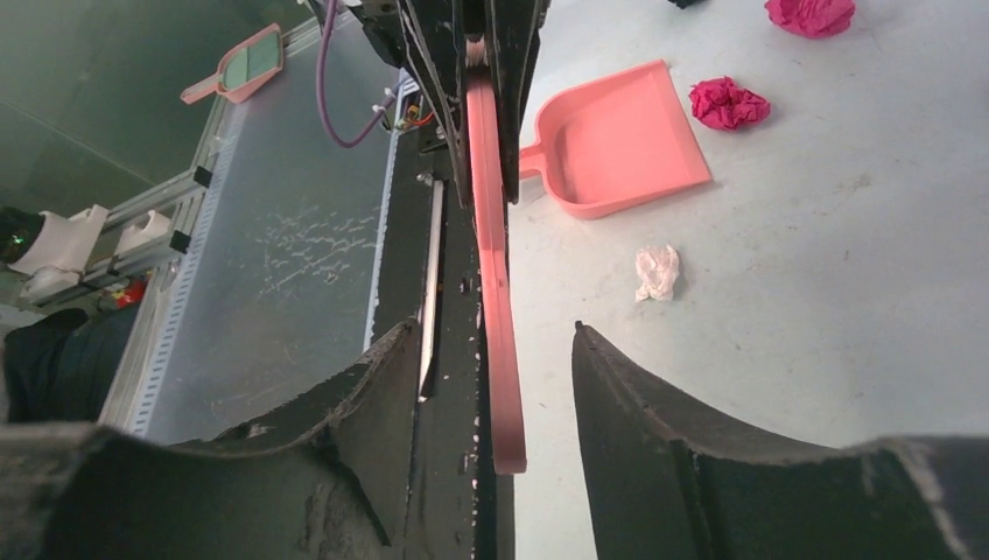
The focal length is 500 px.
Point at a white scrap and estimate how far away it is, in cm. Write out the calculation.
Pixel: (657, 261)
Edges: (638, 273), (678, 273)
Apparent size = 678 - 638 = 40 px
Physical size ≈ 2.8 cm
Distance from the camera = focal length × physical size / apparent size = 500 × 2.8 / 40 = 35.0 cm
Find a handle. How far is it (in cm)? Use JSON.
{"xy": [201, 88], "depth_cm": 92.9}
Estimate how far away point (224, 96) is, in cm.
87.6
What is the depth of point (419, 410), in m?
0.43
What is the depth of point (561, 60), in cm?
52.9
